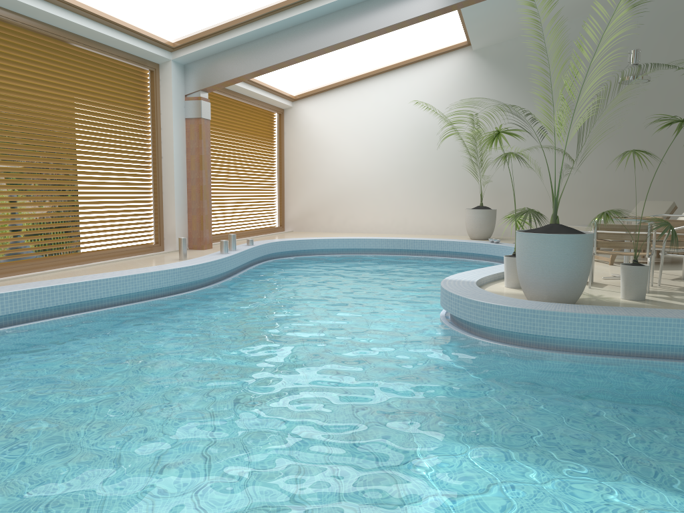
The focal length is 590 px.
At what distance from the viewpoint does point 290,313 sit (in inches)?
240

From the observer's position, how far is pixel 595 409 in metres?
3.44

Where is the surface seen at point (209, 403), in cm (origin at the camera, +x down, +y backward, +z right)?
(87, -349, -78)

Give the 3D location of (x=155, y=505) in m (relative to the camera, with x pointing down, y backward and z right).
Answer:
(0.99, -2.36, -0.74)

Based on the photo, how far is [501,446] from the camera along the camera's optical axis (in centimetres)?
292

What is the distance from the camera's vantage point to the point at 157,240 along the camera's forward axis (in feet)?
31.7

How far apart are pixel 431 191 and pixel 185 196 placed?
6097 mm

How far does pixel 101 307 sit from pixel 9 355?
5.99ft

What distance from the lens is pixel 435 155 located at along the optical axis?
13670mm

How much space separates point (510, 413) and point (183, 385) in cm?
203

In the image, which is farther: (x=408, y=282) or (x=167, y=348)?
(x=408, y=282)

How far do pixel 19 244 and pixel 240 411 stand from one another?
17.1ft

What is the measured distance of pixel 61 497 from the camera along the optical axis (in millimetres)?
2409

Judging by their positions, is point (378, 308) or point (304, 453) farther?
point (378, 308)

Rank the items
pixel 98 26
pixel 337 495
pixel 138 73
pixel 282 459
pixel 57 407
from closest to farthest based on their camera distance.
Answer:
pixel 337 495 < pixel 282 459 < pixel 57 407 < pixel 98 26 < pixel 138 73

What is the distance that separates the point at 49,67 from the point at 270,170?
7299 mm

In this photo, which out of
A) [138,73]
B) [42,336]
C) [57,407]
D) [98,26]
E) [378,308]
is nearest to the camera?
[57,407]

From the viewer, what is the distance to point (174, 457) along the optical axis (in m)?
2.78

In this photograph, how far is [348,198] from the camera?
1435 centimetres

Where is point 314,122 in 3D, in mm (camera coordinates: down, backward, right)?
(-3255, -14395, -657)

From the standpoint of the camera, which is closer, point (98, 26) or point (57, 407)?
point (57, 407)

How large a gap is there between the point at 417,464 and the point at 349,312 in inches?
137

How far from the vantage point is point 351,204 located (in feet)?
47.1
